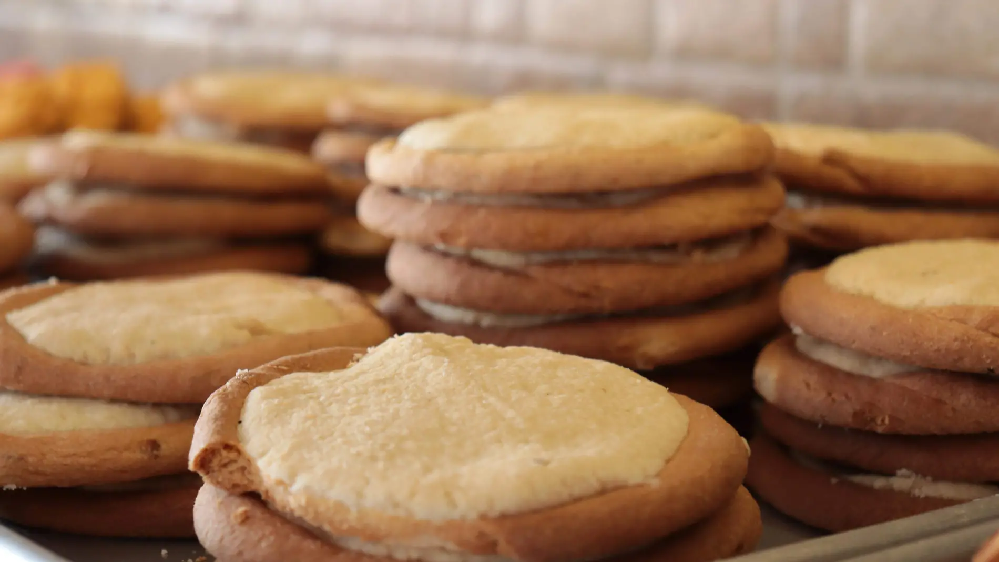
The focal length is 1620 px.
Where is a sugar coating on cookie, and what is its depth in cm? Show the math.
Location: (459, 430)
Endpoints: (239, 434), (686, 426)
Span in pixels = √((686 - 239)² + (434 - 426)²) = 447 px
Actual span ≈ 7.6 cm
Distance = focal length × actual span / span in pixels = 1620 × 7.6 / 447 = 27.5 cm
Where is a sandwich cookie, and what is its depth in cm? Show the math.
Location: (172, 206)
Endpoints: (19, 206), (330, 212)
Span in pixels = √((330 - 19)² + (212 - 206)²) = 311 px
Actual span ≈ 8.5 cm
Distance = focal length × actual span / span in pixels = 1620 × 8.5 / 311 = 44.3 cm
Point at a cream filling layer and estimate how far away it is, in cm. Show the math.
Location: (625, 254)
Endpoints: (434, 248), (751, 242)
Span in pixels = √((751 - 434)² + (248 - 242)²) = 317 px
Actual span ≈ 6.9 cm
Distance = focal length × actual span / span in pixels = 1620 × 6.9 / 317 = 35.3 cm
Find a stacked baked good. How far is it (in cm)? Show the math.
Location: (585, 236)
Endpoints: (360, 203), (780, 263)
Span in pixels = √((780 - 360)² + (263 - 203)²) = 424 px
Actual span ≈ 9.1 cm
Distance = focal length × actual span / span in pixels = 1620 × 9.1 / 424 = 34.8 cm
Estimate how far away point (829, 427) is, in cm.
33.0
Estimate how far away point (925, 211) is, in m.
0.377
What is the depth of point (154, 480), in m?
0.328
